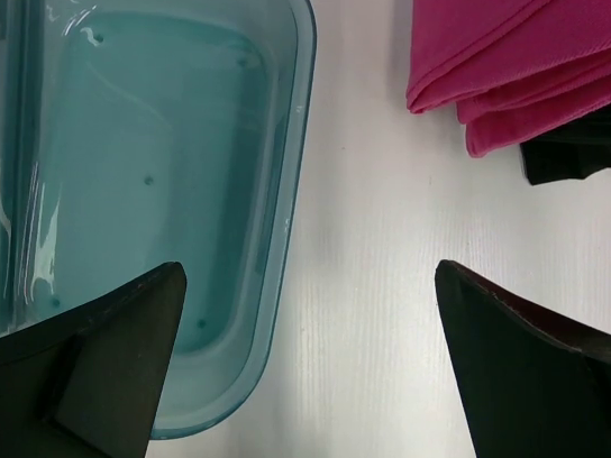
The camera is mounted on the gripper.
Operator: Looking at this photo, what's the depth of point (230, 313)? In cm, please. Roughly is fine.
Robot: I'd estimate 39 cm.
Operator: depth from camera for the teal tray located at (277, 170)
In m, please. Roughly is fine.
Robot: The depth is 0.33 m.
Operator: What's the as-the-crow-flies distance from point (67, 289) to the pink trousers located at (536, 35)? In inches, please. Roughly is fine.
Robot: Looks like 16 in.
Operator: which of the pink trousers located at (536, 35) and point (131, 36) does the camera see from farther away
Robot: That's point (131, 36).
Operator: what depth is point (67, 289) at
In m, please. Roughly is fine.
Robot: About 0.38 m.
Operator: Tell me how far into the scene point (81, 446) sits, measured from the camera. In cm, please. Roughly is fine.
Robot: Looks like 9 cm.
